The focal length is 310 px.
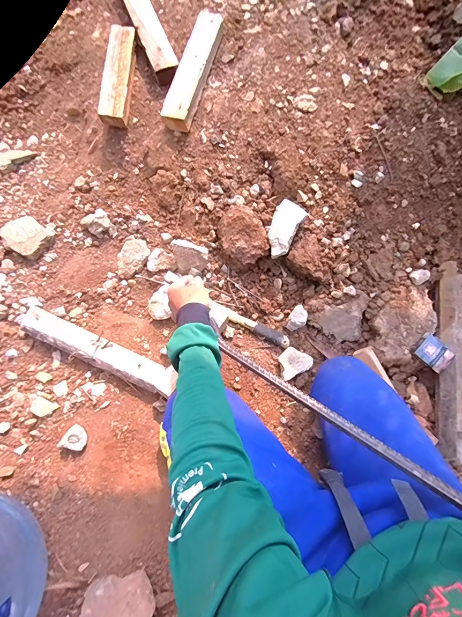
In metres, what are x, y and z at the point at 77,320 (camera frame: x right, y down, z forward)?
(-0.326, 0.025, 0.650)

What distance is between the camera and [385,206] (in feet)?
2.365

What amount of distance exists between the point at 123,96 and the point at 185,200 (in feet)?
0.881

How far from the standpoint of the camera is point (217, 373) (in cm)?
43.4

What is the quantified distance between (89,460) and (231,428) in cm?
35.8

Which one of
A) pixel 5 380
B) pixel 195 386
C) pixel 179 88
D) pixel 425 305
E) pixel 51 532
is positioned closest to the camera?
pixel 195 386

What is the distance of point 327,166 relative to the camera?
2.299ft

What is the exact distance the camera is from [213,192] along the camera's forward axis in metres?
0.702

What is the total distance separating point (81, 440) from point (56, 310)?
0.884ft

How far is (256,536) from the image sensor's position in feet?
0.736

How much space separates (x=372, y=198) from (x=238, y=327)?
1.423 feet

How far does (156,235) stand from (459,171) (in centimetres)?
73.9

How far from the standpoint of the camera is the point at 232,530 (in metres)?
0.228

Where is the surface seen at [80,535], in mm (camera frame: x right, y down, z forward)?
(-264, 398, 536)

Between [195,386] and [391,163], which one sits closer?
[195,386]

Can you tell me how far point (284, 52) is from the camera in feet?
2.426

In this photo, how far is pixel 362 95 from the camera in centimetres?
71.3

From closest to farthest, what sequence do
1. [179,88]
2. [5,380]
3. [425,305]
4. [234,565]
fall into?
[234,565]
[5,380]
[179,88]
[425,305]

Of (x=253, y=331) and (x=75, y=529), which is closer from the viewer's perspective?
(x=75, y=529)

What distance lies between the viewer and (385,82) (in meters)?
0.711

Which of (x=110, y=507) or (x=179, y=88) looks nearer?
(x=110, y=507)

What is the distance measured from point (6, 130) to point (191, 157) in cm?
49.8

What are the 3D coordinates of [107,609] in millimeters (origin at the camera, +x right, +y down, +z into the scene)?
(-183, 447, 454)
